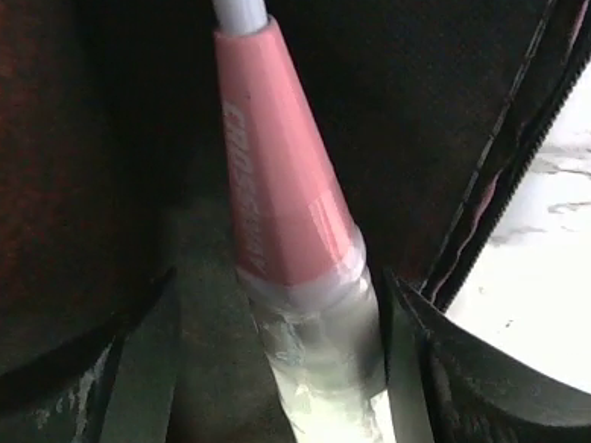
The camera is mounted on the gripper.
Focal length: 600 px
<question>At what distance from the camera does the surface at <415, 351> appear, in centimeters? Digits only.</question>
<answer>10.3</answer>
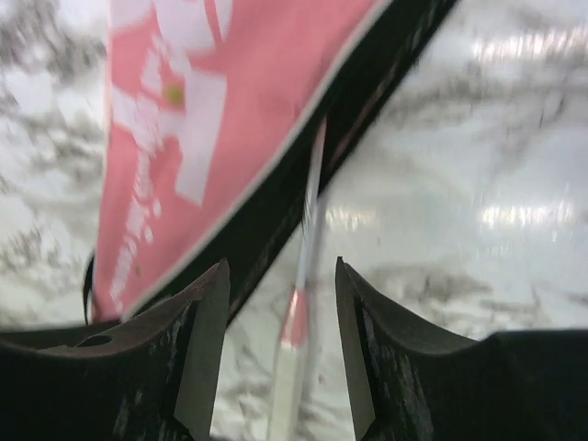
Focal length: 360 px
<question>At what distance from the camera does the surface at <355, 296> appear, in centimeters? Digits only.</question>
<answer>10.4</answer>
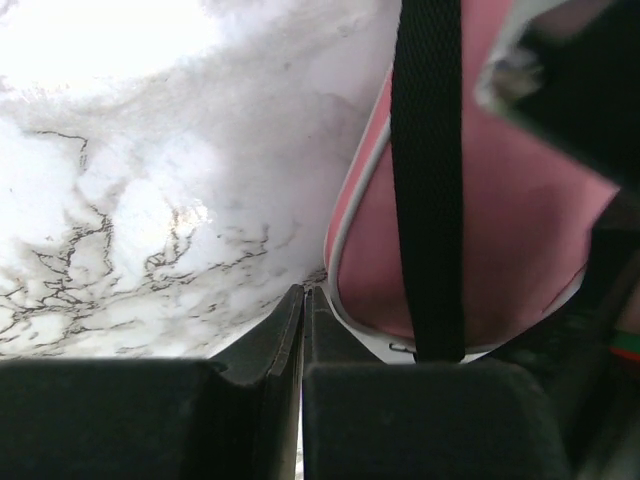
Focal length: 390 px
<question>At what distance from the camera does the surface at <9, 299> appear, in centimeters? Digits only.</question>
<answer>14.5</answer>
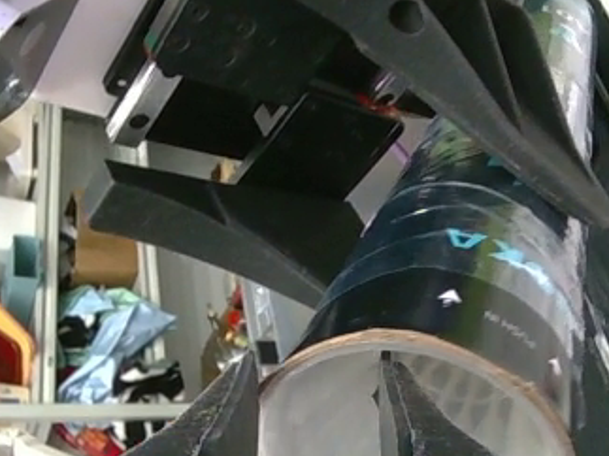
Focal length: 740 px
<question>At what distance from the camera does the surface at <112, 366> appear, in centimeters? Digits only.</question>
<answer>204.4</answer>
